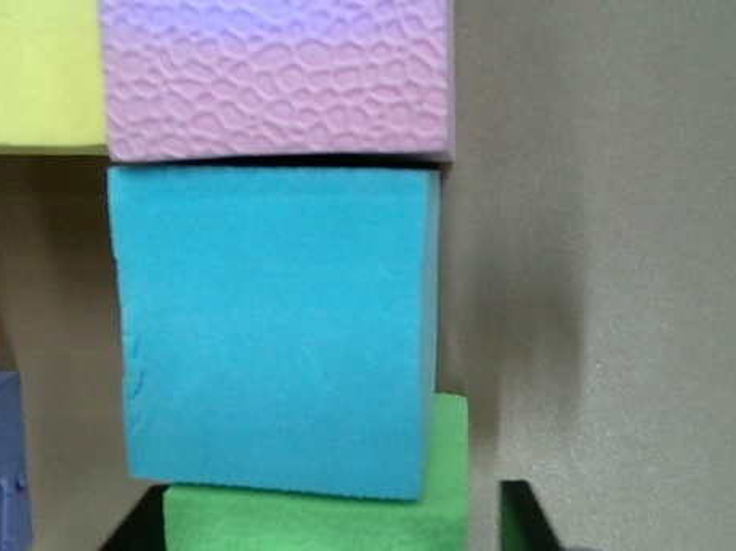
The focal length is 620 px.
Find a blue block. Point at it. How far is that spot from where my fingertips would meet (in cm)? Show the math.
Where the fingertips would meet: at (341, 497), depth ≈ 16.4 cm
Blue block: at (276, 285), depth ≈ 11.1 cm
Forward = object depth - fingertip depth = 11.1 - 16.4 = -5.3 cm
Right of the fingertips ≈ -0.8 cm
Down from the fingertips ≈ -5.7 cm
Distance = √(forward² + right² + down²) = √((-5.3)² + (-0.8)² + (-5.7)²) = 7.8 cm
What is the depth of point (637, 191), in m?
0.16
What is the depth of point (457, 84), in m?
0.16
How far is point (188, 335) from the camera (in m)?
0.12
